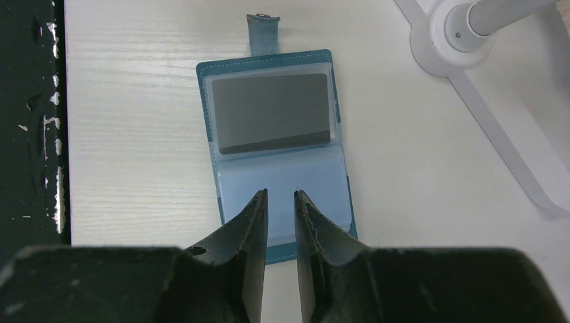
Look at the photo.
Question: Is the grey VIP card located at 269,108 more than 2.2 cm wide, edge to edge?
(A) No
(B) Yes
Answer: (B) Yes

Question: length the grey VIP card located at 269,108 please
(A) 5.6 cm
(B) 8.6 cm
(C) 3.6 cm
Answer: (B) 8.6 cm

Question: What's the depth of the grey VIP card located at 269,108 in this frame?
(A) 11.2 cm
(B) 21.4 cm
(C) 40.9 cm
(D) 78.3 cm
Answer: (B) 21.4 cm

